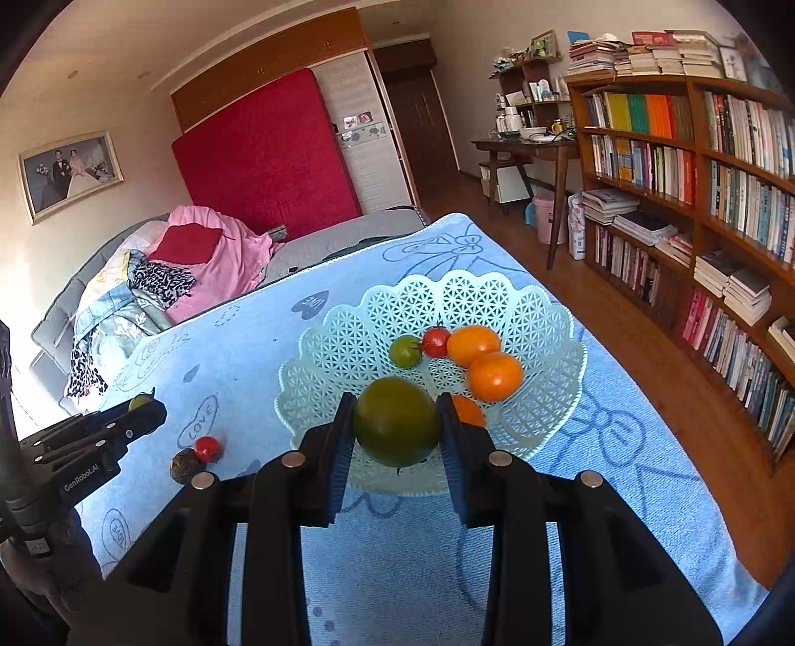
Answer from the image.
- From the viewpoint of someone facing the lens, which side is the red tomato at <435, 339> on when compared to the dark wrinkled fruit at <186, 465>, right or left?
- left
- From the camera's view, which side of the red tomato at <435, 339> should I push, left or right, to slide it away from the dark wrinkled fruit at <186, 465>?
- left
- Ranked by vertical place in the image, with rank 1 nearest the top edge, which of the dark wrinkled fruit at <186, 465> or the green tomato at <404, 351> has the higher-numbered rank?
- the dark wrinkled fruit
